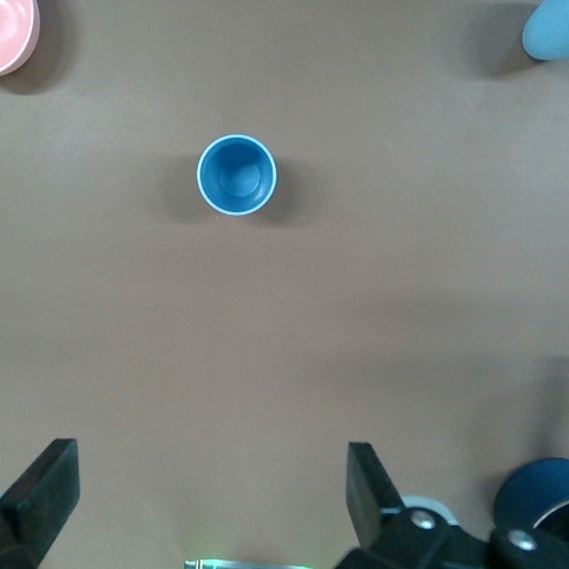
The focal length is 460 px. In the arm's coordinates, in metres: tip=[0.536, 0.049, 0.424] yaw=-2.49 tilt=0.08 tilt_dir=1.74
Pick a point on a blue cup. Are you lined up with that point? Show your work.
Blue cup: pixel (237, 166)
Going straight down, the gripper lands at: (248, 269)
Offset right in the image ~ -0.012 m
Offset up in the image ~ 0.128 m
Image right, in the arm's axes = (cos(yaw), sin(yaw)) = (cos(-2.49), sin(-2.49)) = (-0.795, -0.606)
Image up, in the arm's axes = (-sin(yaw), cos(yaw)) = (0.606, -0.795)
Move = offset right * image right + offset up * image up = -0.012 * (-0.795, -0.606) + 0.128 * (0.606, -0.795) = (0.087, -0.094) m
Target = tip + move = (0.536, 0.049) + (0.087, -0.094) = (0.623, -0.045) m
Length of the move = sqrt(0.087**2 + (-0.094)**2) = 0.128 m
Lined up (within 0.02 m)? 0.128 >= 0.02, so no
